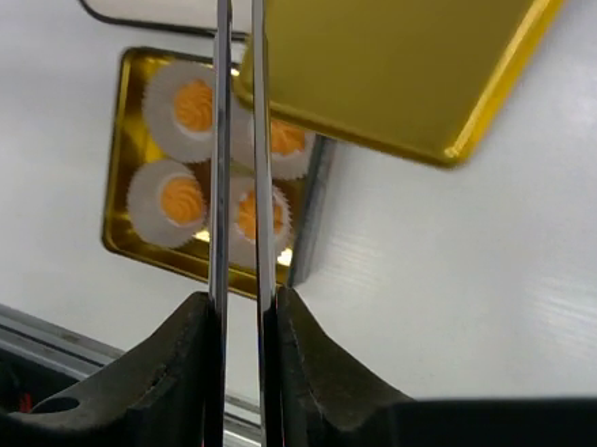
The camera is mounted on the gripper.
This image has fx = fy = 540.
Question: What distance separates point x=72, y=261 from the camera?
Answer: 52.5 cm

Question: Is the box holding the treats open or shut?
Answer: The box is open.

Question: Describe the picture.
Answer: A gripper with two long metal fingers is above an open gold box of orange swirled treats in white paper cups, with a flat gold piece beside it on a pale surface.

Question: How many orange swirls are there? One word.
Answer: Four

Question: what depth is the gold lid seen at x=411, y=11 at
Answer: 35.5 cm

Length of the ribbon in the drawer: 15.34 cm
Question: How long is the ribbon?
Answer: The ribbon is 15.34 cm long.

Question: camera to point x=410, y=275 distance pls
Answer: 42.1 cm

